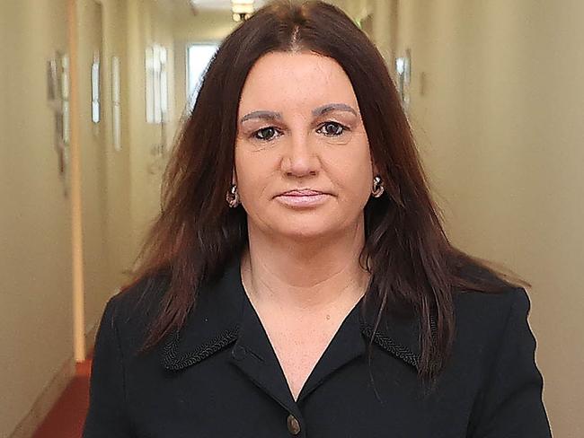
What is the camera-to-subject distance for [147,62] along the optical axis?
26.7ft

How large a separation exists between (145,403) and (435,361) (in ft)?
1.29

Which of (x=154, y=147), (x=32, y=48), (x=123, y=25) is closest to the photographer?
(x=32, y=48)

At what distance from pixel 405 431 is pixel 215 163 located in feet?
1.41

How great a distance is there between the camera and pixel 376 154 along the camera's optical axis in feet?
3.92

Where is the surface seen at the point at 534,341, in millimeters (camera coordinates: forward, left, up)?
(1204, -318, -161)

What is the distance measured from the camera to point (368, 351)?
3.96 feet

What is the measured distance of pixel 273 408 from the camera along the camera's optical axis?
1.18 metres

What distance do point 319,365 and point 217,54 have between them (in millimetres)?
428

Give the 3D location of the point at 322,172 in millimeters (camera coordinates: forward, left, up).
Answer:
(1130, -38, 57)

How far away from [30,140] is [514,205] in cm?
194

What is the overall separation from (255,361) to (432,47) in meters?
3.55

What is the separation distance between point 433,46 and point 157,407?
357cm

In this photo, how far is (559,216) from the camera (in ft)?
8.36

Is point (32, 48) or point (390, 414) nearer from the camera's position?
point (390, 414)

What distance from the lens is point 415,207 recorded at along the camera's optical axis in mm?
1270

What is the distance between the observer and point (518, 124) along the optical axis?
300cm

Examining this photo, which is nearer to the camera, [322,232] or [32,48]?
[322,232]

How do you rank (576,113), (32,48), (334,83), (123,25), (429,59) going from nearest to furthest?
(334,83) → (576,113) → (32,48) → (429,59) → (123,25)

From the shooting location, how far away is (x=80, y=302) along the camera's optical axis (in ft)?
16.3

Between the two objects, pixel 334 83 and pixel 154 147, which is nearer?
pixel 334 83

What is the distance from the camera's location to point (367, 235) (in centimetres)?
129

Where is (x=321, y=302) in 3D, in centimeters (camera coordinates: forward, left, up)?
(126, -4, -11)
